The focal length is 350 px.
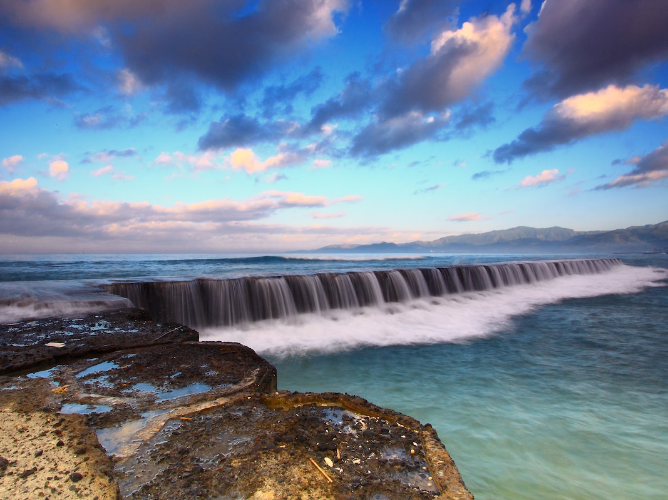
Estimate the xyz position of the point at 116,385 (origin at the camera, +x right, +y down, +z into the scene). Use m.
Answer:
(-1.94, 1.21, 2.97)

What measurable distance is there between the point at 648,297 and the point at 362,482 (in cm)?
2443

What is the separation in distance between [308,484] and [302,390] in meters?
5.34

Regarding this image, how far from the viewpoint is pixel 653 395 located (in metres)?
6.79

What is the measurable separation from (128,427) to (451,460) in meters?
2.10

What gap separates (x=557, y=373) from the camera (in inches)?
311

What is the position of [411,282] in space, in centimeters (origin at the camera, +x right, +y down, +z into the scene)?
(371, 158, 1689)

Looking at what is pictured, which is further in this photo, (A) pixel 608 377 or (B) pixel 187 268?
(B) pixel 187 268

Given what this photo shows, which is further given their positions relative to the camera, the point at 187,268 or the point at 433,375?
the point at 187,268

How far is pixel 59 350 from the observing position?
3.84 meters

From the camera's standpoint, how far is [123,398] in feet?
8.90

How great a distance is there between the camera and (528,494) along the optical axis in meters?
3.90

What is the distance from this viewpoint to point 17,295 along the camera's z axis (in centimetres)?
863

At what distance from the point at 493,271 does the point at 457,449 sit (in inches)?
719

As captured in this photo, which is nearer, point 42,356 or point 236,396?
point 236,396

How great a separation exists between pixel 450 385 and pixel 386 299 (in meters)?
8.42

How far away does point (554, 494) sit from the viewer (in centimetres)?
392

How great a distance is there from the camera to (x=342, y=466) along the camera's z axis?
1.94m

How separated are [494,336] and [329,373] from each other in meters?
6.30

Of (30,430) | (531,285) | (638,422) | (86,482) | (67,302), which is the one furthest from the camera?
(531,285)

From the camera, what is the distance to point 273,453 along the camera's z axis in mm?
2028

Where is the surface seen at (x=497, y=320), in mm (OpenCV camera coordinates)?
(6222, 2737, 13545)

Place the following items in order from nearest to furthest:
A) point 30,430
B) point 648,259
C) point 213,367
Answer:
point 30,430 < point 213,367 < point 648,259
